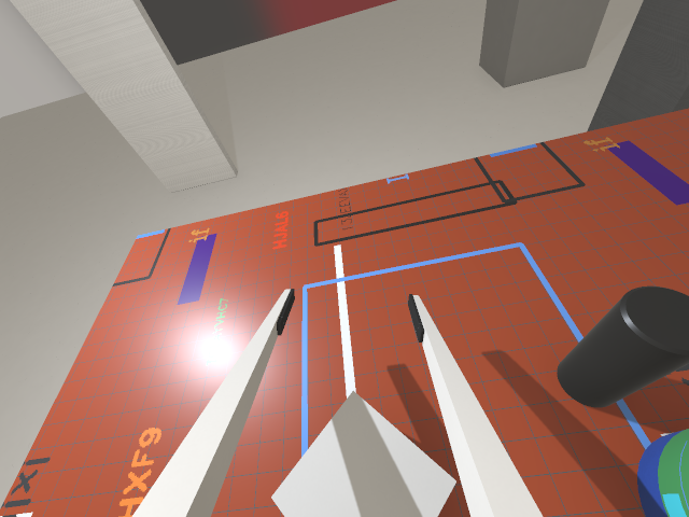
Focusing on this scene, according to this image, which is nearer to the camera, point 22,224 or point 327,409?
point 327,409

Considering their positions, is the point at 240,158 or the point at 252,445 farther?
the point at 240,158

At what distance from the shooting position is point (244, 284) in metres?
0.238

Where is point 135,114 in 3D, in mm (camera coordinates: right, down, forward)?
(-1015, -697, 1451)

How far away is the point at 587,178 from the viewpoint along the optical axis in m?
0.231

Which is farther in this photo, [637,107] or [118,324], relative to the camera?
[637,107]

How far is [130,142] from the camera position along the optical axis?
155.3cm

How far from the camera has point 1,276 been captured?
64.60 inches

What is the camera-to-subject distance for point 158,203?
1.768 meters

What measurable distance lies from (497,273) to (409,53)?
275.0 centimetres

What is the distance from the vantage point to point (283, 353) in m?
0.194

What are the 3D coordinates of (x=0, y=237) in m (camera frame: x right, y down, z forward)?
(-2.206, -0.135, 1.920)

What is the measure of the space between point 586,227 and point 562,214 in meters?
0.017

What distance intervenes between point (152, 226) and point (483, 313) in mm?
1846

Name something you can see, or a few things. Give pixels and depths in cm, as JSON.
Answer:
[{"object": "block", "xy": [363, 472], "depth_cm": 11.1}, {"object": "cylinder", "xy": [629, 347], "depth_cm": 10.2}]

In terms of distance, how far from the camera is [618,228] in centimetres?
19.8

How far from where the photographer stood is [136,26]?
3.932 feet

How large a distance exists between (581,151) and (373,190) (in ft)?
0.578
